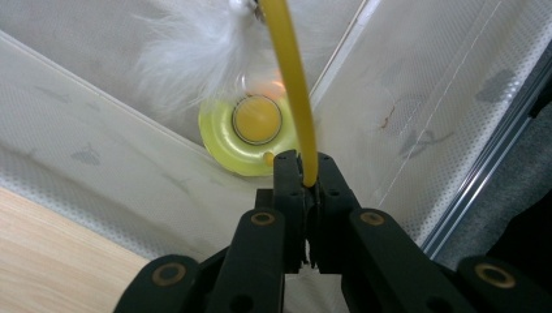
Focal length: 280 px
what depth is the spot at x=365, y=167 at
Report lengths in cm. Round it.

14 cm

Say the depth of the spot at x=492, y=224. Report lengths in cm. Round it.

107 cm

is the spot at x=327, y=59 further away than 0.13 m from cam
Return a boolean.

true

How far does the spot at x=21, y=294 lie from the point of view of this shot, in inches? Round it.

11 in

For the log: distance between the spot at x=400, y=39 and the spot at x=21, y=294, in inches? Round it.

15 in

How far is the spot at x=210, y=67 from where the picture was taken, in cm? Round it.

25 cm

